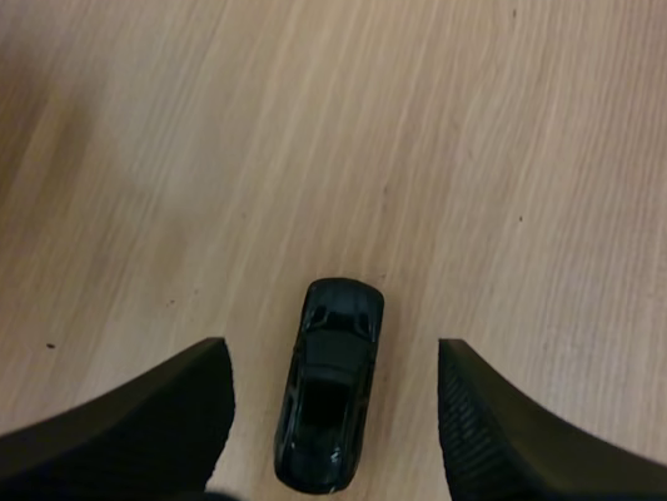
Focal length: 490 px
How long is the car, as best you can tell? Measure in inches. About 2.6 inches.
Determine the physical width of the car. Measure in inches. About 1.1 inches, judging by the image.
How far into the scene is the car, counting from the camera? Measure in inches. 6.0 inches, roughly.
